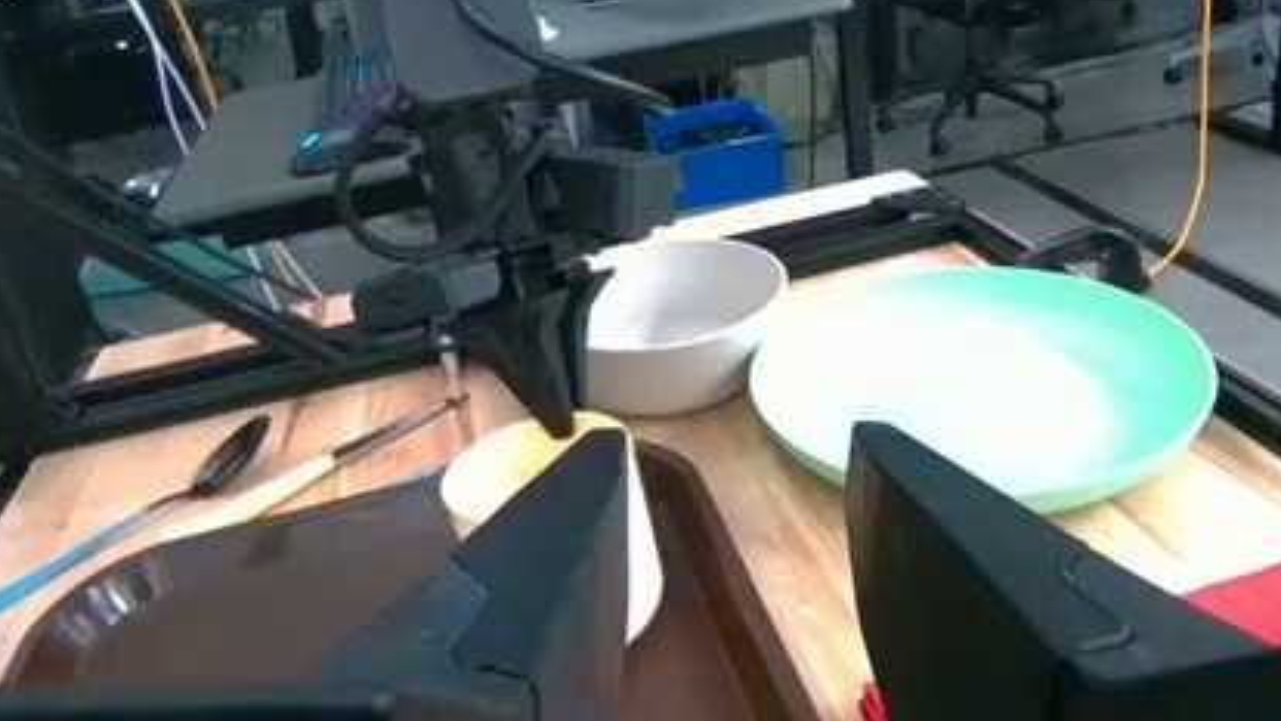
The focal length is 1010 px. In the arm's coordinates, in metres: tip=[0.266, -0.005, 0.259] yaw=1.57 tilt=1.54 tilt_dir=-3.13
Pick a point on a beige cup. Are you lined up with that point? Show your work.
Beige cup: at (478, 465)
Going straight down, the gripper lands: below the picture
Error right in the picture: about -0.119 m
Error up in the picture: about 0.305 m
Picture right, in the arm's axes = (cos(yaw), sin(yaw)) = (cos(1.57), sin(1.57)) = (0.001, 1.000)
Picture up, in the arm's axes = (-sin(yaw), cos(yaw)) = (-1.000, 0.001)
Move = error right * picture right + error up * picture up = -0.119 * (0.001, 1.000) + 0.305 * (-1.000, 0.001) = (-0.305, -0.119) m
Target = tip + move = (0.266, -0.005) + (-0.305, -0.119) = (-0.039, -0.124) m
Length of the move = sqrt((-0.305)^2 + (-0.119)^2) = 0.327 m
Lined up (within 0.02 m)? 0.327 >= 0.02, so no
